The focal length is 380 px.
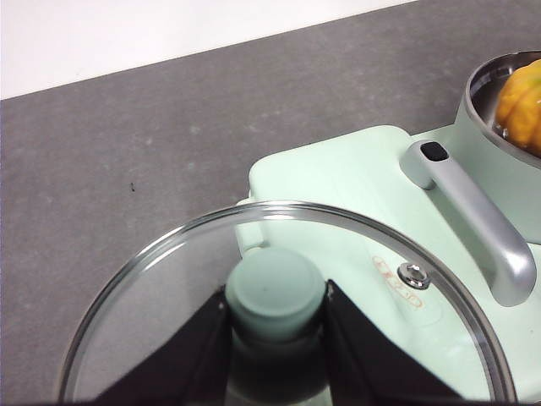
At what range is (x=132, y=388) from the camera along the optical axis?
2.77 inches

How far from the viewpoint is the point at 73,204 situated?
1.547 ft

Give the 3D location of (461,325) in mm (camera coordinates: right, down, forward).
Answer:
(76, 50, 159)

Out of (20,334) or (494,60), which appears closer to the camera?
(494,60)

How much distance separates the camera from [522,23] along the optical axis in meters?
0.646

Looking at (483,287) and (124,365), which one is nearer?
(124,365)

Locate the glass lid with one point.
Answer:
(152, 313)

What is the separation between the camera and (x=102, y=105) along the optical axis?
1.955 ft

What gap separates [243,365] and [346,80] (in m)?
0.538

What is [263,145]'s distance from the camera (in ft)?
1.675

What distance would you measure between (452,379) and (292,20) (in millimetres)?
662

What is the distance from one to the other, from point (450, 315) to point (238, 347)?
98 mm

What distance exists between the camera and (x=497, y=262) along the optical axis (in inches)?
9.99

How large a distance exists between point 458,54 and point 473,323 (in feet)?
1.861

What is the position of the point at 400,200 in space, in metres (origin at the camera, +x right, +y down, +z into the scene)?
(0.103, -0.002, 0.322)

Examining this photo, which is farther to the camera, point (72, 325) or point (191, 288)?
point (72, 325)

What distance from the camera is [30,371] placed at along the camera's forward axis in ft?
1.142

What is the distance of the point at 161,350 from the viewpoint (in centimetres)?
8.2
